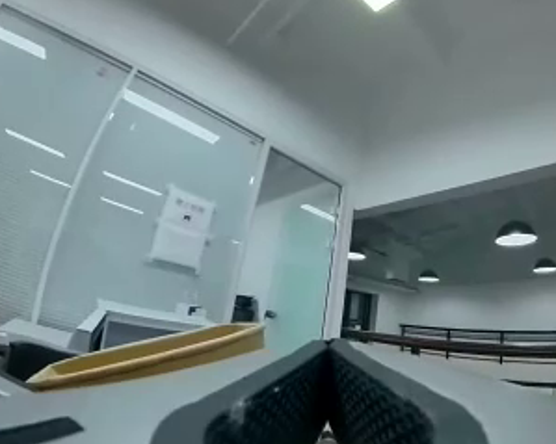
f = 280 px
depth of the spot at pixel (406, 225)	5.47 metres
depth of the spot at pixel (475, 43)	1.95 metres
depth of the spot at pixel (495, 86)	1.71 metres
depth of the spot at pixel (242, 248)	2.01 metres
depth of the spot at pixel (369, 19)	2.11 metres
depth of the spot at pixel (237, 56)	2.17 metres
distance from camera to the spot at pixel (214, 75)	2.05 metres
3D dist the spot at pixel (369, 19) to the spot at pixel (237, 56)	1.25 metres
